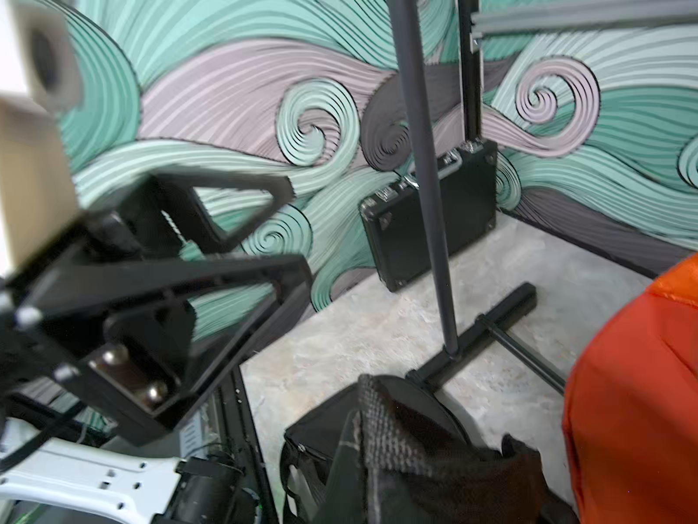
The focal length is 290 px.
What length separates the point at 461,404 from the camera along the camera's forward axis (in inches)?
18.15

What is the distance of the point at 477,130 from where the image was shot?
718mm

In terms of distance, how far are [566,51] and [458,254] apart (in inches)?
15.58

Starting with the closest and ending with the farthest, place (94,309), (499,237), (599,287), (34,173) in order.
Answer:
(94,309) → (34,173) → (599,287) → (499,237)

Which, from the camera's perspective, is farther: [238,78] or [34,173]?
[238,78]

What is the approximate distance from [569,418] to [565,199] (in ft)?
1.77

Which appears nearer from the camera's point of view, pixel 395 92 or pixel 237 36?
pixel 237 36

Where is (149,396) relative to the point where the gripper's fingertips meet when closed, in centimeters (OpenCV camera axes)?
(-7.6, -0.5, 1.2)

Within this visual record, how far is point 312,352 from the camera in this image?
2.009ft

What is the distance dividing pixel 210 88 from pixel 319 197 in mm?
260

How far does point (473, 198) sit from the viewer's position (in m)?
0.61

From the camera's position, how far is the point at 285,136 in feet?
1.77

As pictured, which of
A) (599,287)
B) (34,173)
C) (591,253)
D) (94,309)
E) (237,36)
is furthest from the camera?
(591,253)

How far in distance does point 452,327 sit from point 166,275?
0.42 meters

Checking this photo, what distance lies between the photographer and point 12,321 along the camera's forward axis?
88 millimetres

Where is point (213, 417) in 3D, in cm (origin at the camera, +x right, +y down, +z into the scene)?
(-25.2, 27.1, 56.4)

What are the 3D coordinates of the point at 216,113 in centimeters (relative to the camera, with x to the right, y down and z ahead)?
(-20.8, -21.9, 47.1)

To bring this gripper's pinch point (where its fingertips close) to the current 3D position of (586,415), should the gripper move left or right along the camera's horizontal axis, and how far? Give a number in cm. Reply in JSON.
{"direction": "right", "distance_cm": 18.0}

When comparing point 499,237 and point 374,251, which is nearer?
point 374,251

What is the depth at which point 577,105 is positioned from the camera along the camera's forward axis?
51.1cm

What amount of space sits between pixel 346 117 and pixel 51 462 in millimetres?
609

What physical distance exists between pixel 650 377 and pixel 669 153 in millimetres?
445

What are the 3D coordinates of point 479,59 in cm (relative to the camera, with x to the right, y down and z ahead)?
(28.8, -41.5, 62.7)

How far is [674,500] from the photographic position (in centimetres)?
17.0

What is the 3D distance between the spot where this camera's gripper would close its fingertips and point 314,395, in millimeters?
484

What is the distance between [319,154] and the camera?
1.925ft

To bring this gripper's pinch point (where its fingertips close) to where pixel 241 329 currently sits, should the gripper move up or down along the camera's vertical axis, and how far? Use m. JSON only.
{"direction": "up", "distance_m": 0.024}
